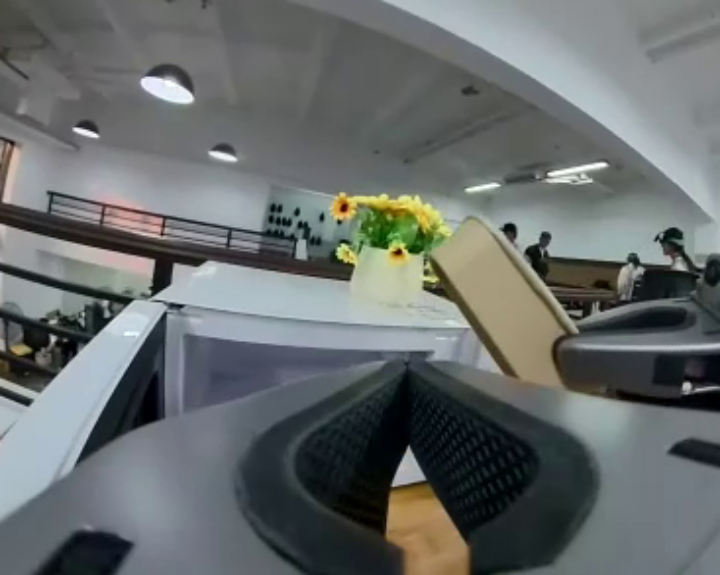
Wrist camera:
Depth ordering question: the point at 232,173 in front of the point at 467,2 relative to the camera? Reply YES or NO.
NO.
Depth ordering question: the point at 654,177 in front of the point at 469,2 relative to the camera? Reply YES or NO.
NO.
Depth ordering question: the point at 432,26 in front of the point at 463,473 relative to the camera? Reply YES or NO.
NO.
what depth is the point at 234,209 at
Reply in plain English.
It's roughly 5.458 metres from the lens.
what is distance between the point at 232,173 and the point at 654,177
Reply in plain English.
6.306 metres
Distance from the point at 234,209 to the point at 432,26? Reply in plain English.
5.300 metres or so.
